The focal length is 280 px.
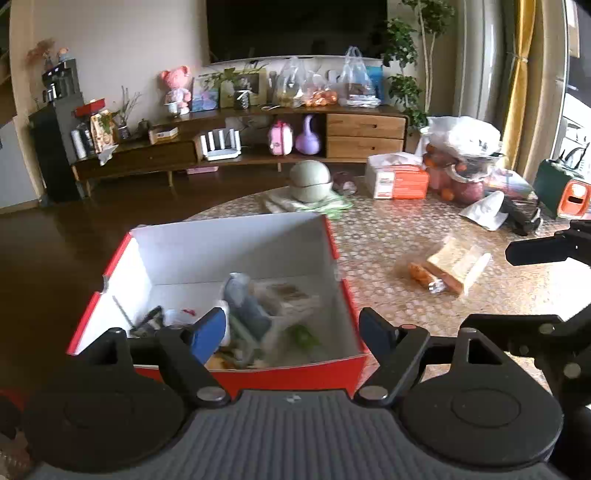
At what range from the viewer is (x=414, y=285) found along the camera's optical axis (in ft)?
1.29

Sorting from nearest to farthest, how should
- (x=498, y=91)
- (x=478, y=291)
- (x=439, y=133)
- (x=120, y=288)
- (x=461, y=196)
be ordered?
(x=120, y=288)
(x=478, y=291)
(x=439, y=133)
(x=461, y=196)
(x=498, y=91)

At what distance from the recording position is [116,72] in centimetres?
153.9

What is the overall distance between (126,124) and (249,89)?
1.06 meters

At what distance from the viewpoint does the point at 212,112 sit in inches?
65.57

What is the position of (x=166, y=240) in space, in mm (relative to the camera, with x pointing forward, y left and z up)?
(361, 177, 7)

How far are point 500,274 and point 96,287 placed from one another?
155.4cm

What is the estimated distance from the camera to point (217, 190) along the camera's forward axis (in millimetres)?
1753

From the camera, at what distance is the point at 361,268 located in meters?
0.43

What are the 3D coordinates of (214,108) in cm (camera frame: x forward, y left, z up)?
(172.3, 54.9, 96.3)

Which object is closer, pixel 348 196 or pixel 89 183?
pixel 348 196

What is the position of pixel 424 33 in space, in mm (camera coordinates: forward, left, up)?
(1215, -834, 1350)

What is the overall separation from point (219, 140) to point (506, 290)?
1832mm

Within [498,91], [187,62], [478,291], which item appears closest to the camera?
[478,291]

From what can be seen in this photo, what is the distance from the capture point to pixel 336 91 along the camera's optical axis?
1.60 meters

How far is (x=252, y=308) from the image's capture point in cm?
29.0

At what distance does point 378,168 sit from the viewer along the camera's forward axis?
22.51 inches

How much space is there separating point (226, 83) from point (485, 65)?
171.0 cm

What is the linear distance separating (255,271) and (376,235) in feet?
0.77

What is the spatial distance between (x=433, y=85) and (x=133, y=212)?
7.162ft

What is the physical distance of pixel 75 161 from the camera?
1653 millimetres

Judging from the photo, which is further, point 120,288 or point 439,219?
point 439,219

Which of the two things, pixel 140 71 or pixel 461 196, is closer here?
pixel 461 196
